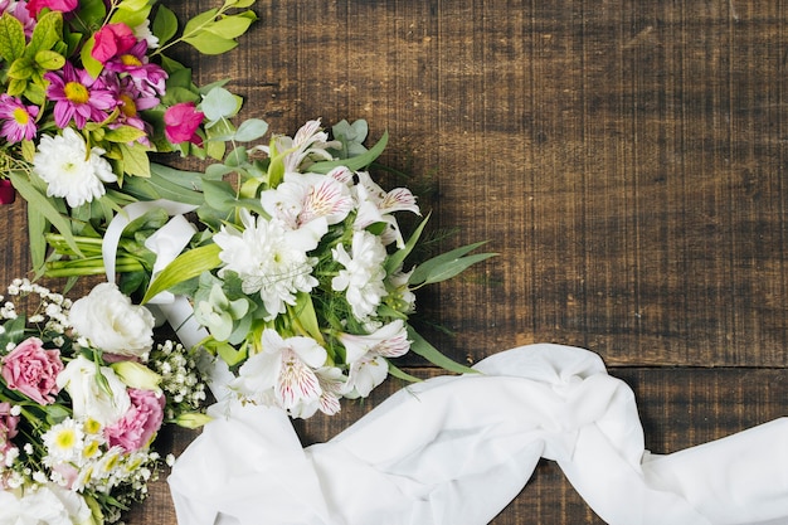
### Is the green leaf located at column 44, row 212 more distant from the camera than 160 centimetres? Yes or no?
no

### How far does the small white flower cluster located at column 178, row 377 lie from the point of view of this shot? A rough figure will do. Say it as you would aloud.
ninety-two centimetres

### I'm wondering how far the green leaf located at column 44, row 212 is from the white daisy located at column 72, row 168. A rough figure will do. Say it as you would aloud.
four centimetres

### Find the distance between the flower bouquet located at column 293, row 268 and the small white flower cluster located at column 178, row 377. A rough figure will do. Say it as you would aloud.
fourteen centimetres

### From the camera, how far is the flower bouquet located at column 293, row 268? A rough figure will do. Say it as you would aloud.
eighty-five centimetres

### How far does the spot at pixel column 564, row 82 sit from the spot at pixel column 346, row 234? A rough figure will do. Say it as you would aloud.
twenty-three centimetres

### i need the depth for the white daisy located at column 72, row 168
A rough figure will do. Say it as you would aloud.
ninety-one centimetres

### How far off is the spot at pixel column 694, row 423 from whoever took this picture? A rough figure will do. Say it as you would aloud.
ninety-six centimetres

